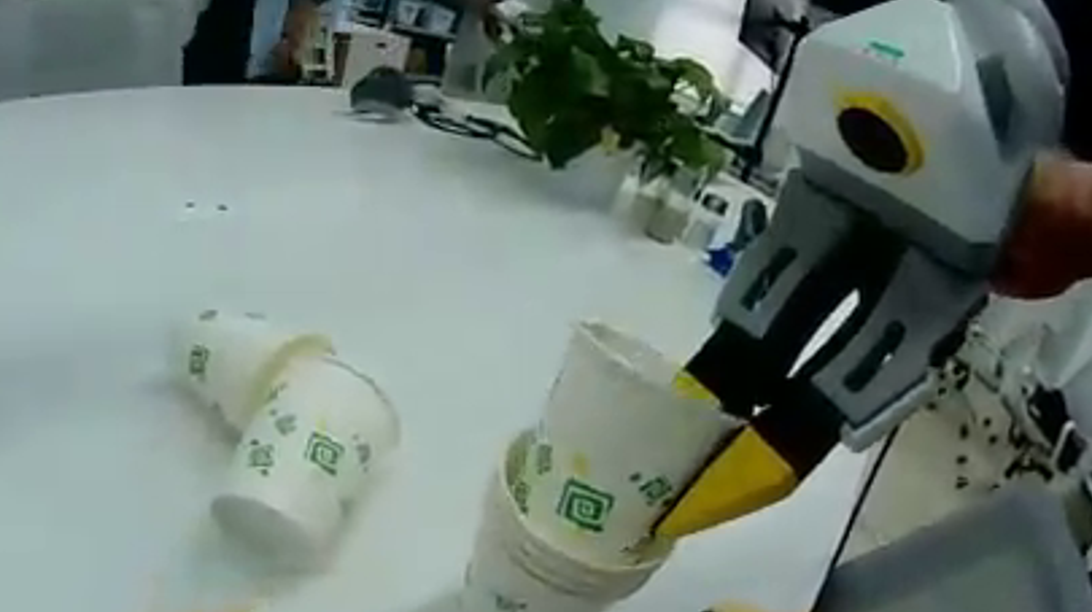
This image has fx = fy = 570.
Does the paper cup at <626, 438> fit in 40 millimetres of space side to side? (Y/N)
N.
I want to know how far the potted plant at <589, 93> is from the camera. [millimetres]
About 718 millimetres from the camera.
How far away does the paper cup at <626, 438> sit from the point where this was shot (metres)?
About 0.169 metres from the camera.
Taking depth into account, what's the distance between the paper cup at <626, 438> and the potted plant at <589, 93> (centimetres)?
It's about 68.2 centimetres.
